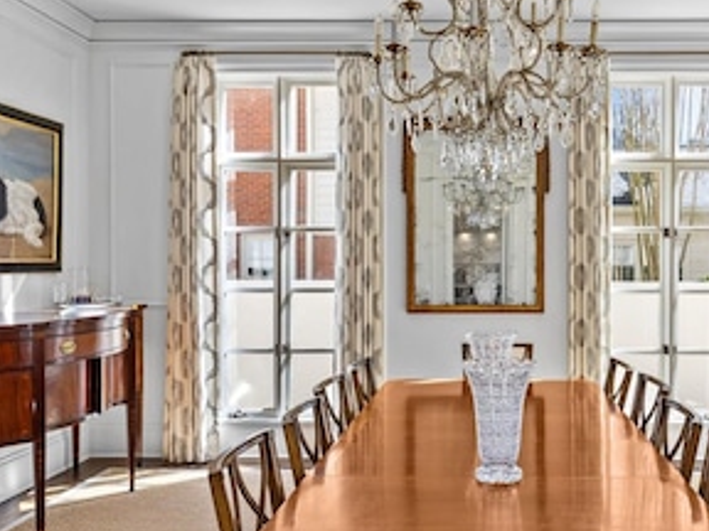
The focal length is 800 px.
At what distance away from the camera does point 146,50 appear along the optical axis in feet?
18.6

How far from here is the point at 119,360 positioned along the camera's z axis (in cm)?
491

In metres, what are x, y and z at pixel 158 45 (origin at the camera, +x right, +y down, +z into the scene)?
(-1.27, -1.48, 5.65)

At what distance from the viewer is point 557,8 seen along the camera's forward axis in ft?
8.55

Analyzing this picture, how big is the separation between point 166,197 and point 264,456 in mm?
3652

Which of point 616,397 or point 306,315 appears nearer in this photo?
point 616,397

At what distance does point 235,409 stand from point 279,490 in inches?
142

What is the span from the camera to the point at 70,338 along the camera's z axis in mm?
4294

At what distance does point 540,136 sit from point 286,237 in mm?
2992

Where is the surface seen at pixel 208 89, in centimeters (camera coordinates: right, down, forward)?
(-93, -116, 551)

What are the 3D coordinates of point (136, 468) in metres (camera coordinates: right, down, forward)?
(-1.37, 1.31, 5.49)

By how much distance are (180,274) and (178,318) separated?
0.29m

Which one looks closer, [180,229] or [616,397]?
[616,397]

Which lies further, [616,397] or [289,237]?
[289,237]

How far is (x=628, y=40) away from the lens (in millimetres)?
5094

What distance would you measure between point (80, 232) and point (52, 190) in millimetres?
431

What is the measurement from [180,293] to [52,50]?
1.70 m

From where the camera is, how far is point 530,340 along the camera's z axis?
5150mm

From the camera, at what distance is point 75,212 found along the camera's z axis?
559 centimetres

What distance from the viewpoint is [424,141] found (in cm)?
534

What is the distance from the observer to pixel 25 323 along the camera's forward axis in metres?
4.00
